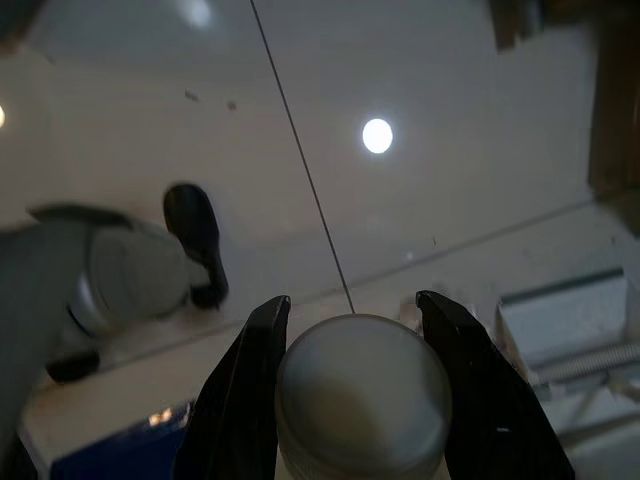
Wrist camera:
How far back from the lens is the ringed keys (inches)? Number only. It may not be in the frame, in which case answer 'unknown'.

unknown

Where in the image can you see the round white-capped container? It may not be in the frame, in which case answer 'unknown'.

(361, 389)

